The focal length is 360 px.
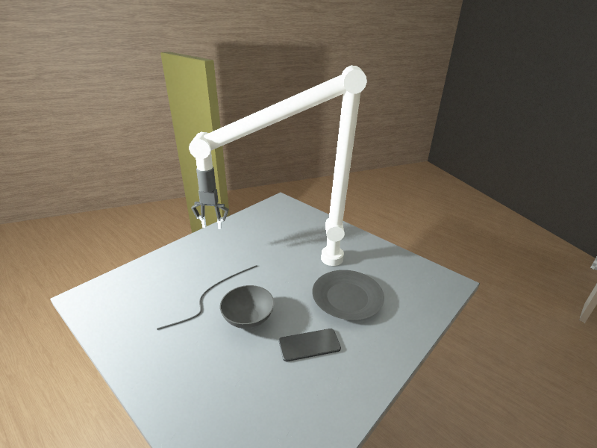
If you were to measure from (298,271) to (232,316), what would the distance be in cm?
28.5

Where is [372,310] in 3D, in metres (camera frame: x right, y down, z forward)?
(0.213, 0.250, 1.035)

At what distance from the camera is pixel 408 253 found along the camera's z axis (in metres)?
1.293

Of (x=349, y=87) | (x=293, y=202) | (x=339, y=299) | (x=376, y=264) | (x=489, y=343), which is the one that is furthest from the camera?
(x=489, y=343)

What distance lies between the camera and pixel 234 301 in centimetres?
104.7

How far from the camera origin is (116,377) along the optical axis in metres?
0.858

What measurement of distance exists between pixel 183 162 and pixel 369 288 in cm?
167.8

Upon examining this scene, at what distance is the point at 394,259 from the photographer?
4.142 feet

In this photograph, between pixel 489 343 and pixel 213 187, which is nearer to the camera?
pixel 213 187

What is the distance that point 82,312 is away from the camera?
1031mm

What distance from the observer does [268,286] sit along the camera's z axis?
1136 millimetres

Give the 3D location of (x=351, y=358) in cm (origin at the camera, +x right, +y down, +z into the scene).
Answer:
(13.4, 34.2, 91.3)

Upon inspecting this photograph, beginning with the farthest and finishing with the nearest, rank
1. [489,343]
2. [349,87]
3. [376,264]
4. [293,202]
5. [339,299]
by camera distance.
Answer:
[489,343] → [293,202] → [376,264] → [339,299] → [349,87]

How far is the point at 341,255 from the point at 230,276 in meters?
0.378

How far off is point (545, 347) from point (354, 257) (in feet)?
4.702

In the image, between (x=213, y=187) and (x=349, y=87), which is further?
(x=213, y=187)

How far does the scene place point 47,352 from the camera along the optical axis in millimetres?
1869

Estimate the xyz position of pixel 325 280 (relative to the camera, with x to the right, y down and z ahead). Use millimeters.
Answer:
(87, 180, 1143)

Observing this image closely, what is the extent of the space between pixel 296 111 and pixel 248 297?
0.550 metres

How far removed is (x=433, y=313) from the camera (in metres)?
1.048

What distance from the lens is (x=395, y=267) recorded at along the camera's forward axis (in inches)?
48.18

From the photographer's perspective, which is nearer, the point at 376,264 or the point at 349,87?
the point at 349,87

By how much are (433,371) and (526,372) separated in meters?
0.471
